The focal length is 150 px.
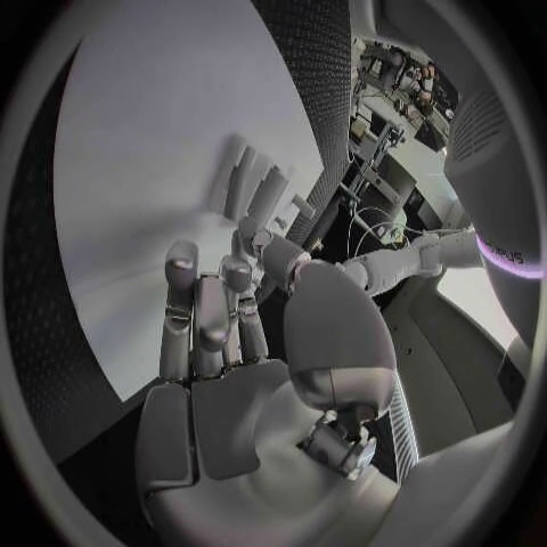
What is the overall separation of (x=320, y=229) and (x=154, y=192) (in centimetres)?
153.2

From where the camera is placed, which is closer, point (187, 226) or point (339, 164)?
point (187, 226)

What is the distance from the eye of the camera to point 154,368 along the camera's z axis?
184 millimetres

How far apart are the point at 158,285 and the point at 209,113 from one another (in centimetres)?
12.0

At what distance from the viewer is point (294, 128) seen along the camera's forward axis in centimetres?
14.5

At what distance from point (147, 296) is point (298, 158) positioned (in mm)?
227

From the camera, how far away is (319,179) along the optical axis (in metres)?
0.34

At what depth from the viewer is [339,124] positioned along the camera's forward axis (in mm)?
238

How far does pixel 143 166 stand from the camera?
60 millimetres

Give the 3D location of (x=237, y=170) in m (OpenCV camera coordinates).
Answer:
(-0.026, -0.066, 0.112)

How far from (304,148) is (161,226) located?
0.20 meters

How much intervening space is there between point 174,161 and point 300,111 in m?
0.14

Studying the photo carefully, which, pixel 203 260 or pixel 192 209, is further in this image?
pixel 203 260

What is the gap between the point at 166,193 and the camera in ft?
0.28

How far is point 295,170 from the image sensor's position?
0.684 ft

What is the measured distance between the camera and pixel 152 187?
7.2 cm

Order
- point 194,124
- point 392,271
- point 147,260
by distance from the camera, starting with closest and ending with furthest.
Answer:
point 194,124 → point 147,260 → point 392,271

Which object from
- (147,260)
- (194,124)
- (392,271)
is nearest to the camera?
(194,124)

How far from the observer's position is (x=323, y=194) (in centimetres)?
46.4

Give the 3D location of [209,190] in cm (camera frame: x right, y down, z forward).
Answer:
(-5.0, -5.4, 11.4)

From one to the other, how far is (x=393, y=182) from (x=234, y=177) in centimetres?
135.6

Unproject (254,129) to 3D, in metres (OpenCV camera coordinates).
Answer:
(-0.013, -0.098, 0.108)

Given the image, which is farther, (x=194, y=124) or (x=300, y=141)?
(x=300, y=141)
